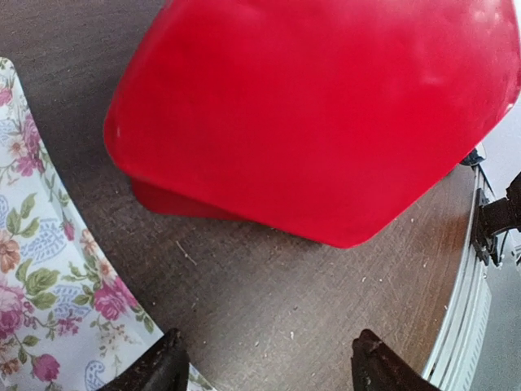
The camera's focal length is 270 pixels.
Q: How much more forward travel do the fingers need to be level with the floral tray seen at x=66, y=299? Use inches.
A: It's 0.6 inches.
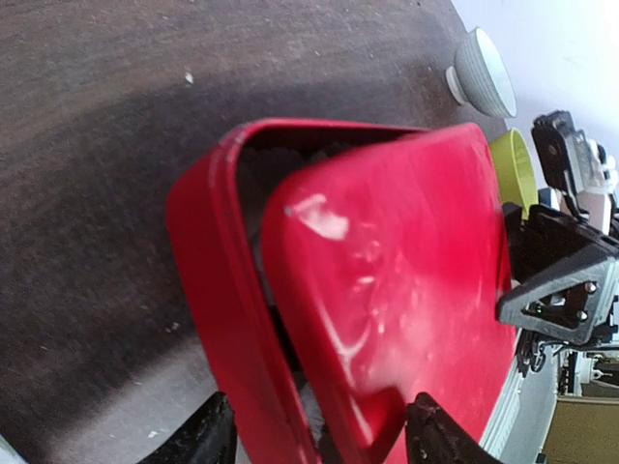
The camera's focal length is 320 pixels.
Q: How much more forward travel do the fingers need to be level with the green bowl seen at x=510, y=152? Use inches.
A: It's 9.7 inches.
